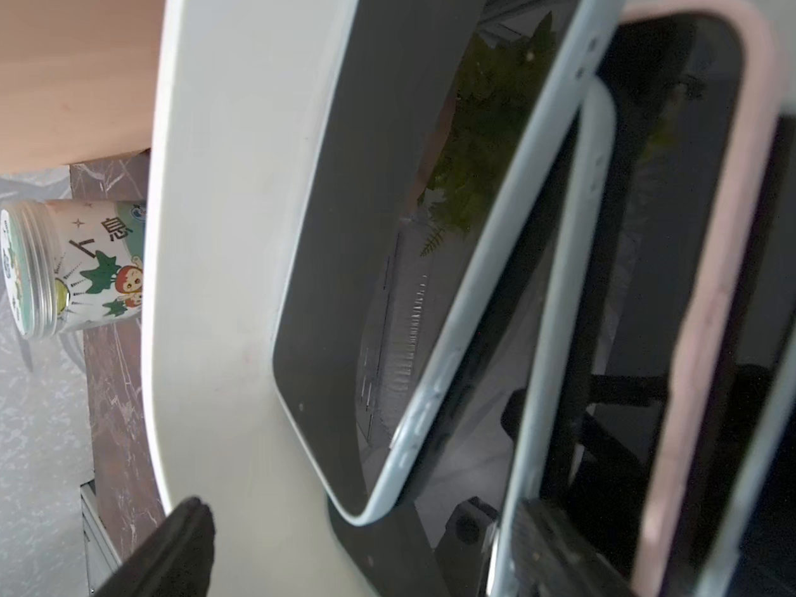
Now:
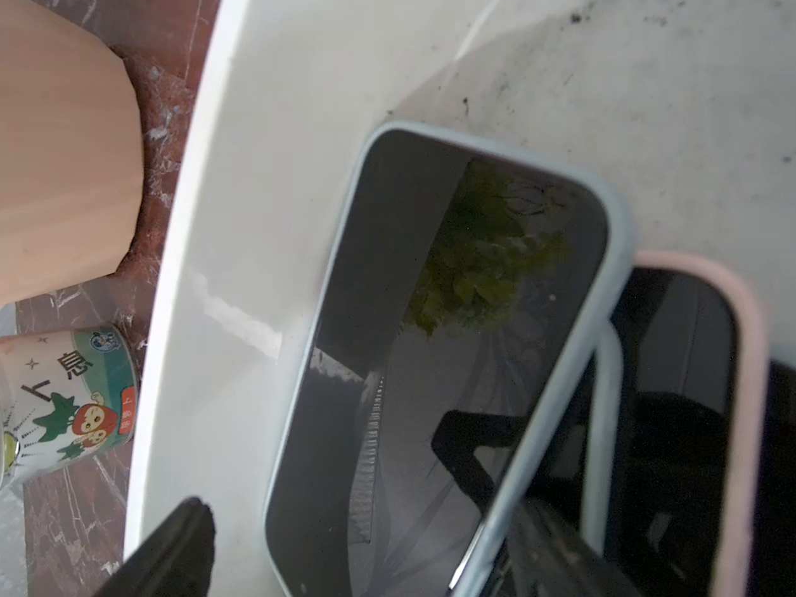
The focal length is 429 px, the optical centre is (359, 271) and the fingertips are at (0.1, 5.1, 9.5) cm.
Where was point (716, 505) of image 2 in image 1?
[697, 258]
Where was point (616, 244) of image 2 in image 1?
out of view
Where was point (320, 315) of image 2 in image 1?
[318, 159]
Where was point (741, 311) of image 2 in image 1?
[749, 38]
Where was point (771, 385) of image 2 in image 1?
[776, 131]
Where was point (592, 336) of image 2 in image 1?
[572, 90]
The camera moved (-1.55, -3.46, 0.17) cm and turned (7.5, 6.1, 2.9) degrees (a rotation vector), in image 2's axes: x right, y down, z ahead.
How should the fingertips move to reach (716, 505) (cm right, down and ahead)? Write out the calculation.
In image 1: (697, 258)
Lens distortion: small
Without the rotation = (697, 258) rotated by (-7.5, -6.1, -2.9) degrees = (629, 298)
Disparity in y = 298 - 505 = -207 px
Pixels from centre = 298 - 271 = 27 px
Depth = (focal length × move down - pixels from centre × move ahead) / disparity = (429 × (-3.46) - 27 × 0.17) / (-207) = (-1484.34 - 4.59) / (-207) = -1488.93 / (-207) = 7.2 cm
Right of the camera ≈ 6.0 cm
Down from the camera ≈ 3.7 cm
Offset = (right, down, depth) - fingertips = (6.0, 3.7, 7.2) - (0.1, 5.1, 9.5) = (5.9, -1.4, -2.3) cm
Would the fingertips close on that exact spot? no
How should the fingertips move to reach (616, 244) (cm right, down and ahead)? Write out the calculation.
In image 1: out of view, so can't triangulate
Depth by eye ≈ 7.7 cm
Right of the camera = (x - centre x) × depth / focal length = (616 - 359) × 7.7 / 429 = 4.6 cm
Down from the camera = (y - centre y) × depth / focal length = (244 - 271) × 7.7 / 429 = -0.5 cm
Offset = (right, down, depth) - fingertips = (4.6, -0.5, 7.7) - (0.1, 5.1, 9.5) = (4.5, -5.6, -1.8) cm
Would the fingertips close on that exact spot? no
